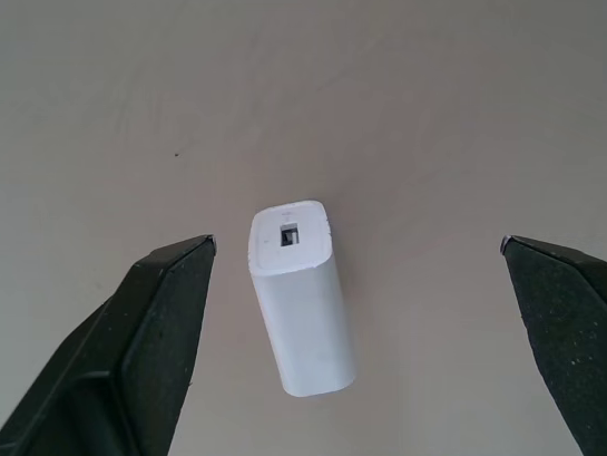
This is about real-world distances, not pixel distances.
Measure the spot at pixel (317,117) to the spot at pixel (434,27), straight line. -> about 4.2 cm
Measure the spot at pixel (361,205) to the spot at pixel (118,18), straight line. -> about 9.1 cm
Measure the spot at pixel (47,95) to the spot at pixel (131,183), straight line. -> about 3.4 cm
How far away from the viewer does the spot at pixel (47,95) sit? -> about 12.7 cm
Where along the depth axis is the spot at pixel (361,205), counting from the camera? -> about 15.0 cm
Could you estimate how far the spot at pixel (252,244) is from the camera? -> about 12.9 cm
